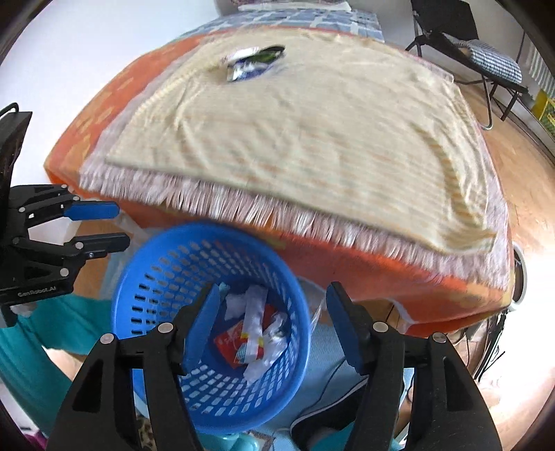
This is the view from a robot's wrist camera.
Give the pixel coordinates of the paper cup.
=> Can't see any paper cup.
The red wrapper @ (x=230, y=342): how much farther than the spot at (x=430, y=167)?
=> About 21.2 centimeters.
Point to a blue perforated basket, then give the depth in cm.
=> (x=156, y=271), 27.2 centimeters
